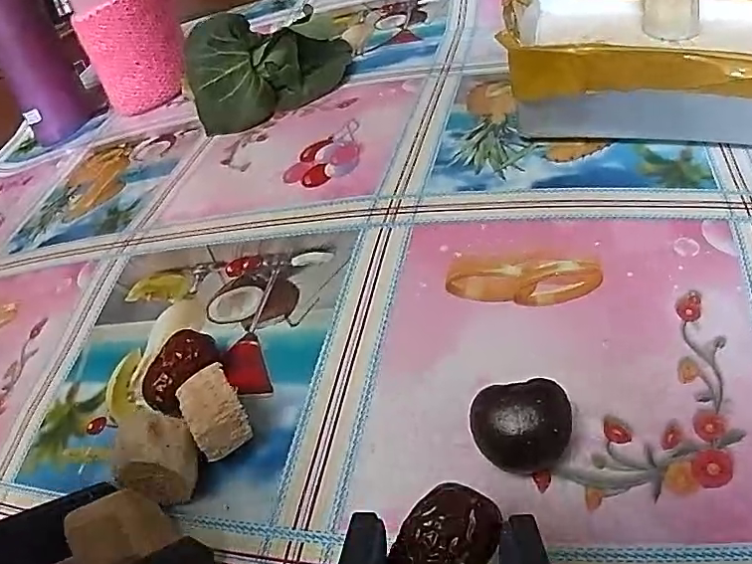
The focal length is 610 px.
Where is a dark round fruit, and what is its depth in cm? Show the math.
Pixel: (519, 424)
Edges: (473, 435), (572, 419)
Apparent size = √((572 - 473)² + (435 - 419)²) = 100 px
True size ≈ 2.6 cm
Distance from the camera = focal length × true size / apparent size = 610 × 2.6 / 100 = 15.9 cm
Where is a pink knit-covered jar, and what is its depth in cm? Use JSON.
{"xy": [132, 38], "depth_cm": 36.6}
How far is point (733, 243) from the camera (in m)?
0.202
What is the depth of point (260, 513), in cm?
17.2
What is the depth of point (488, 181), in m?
0.250
